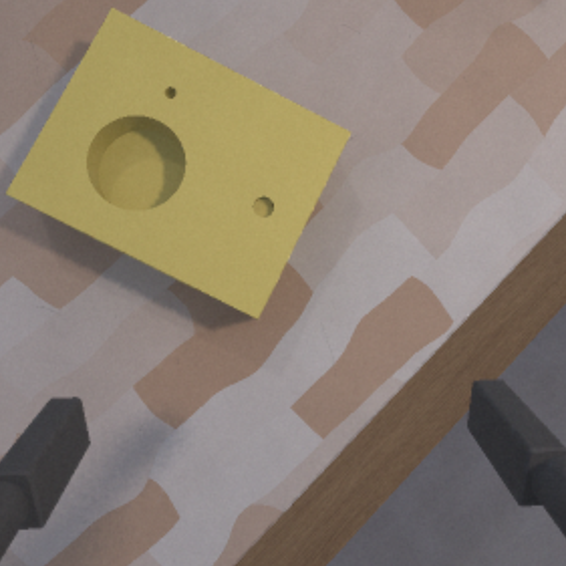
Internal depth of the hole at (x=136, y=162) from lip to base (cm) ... 1.6 cm
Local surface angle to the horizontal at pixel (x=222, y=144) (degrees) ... 0 deg
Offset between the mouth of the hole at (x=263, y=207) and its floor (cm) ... 0.4 cm
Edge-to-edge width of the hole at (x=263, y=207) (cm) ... 0.9 cm
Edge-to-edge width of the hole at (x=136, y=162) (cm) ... 4.3 cm
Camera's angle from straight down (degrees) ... 6 deg
